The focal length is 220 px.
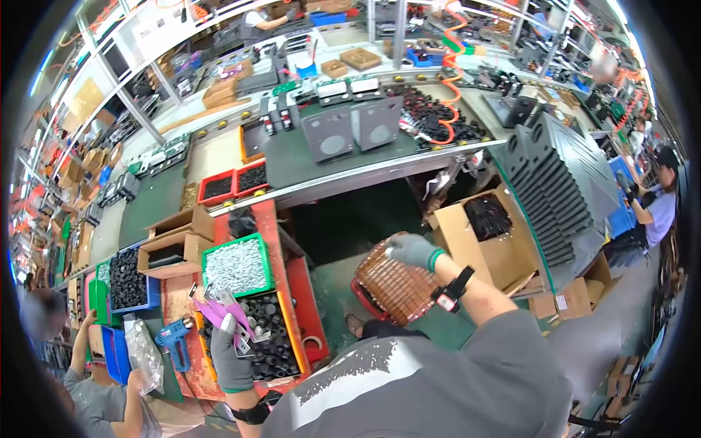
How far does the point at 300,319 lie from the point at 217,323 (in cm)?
72.2

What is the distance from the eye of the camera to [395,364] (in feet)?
0.728

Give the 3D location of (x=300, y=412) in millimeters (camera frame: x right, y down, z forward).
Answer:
(-61, 237, 191)

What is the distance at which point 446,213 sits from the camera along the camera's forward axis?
35.21 inches

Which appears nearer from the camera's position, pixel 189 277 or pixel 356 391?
pixel 356 391

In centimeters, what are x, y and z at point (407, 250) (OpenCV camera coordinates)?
(12.1, 6.9, 46.1)

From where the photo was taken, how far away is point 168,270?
577 millimetres

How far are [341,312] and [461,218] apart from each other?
0.859 m

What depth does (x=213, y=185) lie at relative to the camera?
86.3 centimetres

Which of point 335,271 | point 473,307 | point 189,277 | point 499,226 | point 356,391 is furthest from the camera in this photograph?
point 335,271

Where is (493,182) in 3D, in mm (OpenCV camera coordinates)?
(704, -173, 930)

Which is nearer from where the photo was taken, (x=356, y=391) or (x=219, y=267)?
(x=356, y=391)

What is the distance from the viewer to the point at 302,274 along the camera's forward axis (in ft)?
3.436

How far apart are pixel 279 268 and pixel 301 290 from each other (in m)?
0.388

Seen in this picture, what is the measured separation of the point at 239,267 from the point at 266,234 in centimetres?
15.9

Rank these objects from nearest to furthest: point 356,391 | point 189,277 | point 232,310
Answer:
point 356,391 → point 232,310 → point 189,277

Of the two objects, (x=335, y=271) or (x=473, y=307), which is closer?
(x=473, y=307)

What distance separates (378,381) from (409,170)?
29.08 inches

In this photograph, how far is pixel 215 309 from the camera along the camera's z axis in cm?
30.6

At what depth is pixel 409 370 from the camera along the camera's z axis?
203 mm

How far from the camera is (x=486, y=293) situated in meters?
0.329

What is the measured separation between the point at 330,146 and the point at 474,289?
1.997ft

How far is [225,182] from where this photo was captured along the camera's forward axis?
2.828 feet
